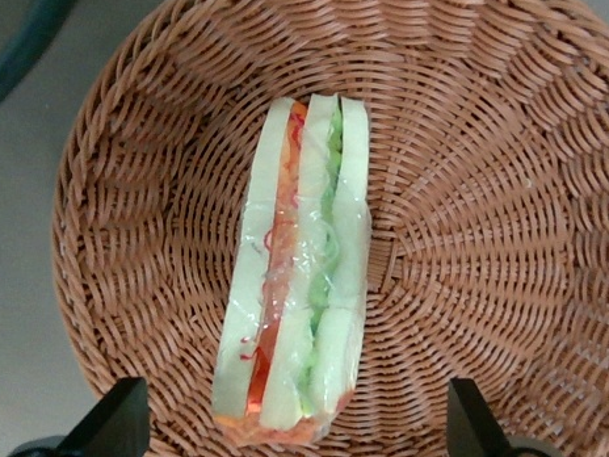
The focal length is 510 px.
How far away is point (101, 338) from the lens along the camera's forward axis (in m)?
0.262

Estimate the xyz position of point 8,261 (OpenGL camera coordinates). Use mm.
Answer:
(-179, -20, -321)

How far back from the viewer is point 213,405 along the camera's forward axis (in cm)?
17.0

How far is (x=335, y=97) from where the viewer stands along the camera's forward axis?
0.780 ft

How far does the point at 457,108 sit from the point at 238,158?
0.374ft

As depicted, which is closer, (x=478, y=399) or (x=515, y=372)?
(x=478, y=399)

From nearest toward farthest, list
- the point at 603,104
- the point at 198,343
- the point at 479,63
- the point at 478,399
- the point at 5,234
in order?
the point at 478,399 → the point at 603,104 → the point at 479,63 → the point at 198,343 → the point at 5,234

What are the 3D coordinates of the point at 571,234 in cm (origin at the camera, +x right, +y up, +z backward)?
(13.6, -0.3, -24.9)

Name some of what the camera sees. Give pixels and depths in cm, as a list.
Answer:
- basket (547, 97): 22.5 cm
- sandwich (297, 276): 18.9 cm

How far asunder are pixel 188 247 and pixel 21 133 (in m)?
0.120

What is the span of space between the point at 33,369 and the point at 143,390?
8.91 inches

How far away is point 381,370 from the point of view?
0.276 meters

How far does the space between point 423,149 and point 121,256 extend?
0.162 m

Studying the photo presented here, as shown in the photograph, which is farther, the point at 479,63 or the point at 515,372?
the point at 515,372

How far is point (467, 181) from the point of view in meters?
0.248

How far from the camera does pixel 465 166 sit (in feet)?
0.811

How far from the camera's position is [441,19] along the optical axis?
221 millimetres

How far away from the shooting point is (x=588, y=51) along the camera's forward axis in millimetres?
192
